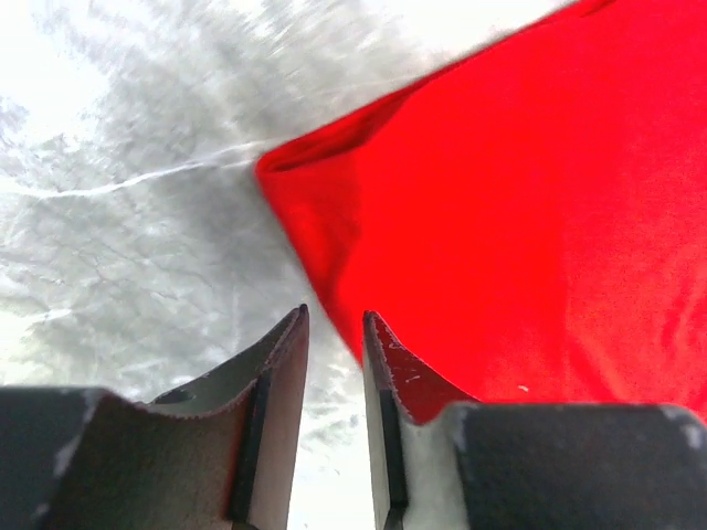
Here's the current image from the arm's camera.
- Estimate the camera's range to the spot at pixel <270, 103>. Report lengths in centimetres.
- 13.0 centimetres.
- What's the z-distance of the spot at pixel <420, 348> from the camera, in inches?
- 7.2 inches.
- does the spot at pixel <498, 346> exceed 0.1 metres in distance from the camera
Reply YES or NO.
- YES.
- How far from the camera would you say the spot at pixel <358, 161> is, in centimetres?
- 14.1 centimetres.
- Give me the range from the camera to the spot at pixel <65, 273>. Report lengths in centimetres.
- 13.1 centimetres.
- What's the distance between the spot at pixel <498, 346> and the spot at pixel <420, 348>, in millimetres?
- 41 millimetres.
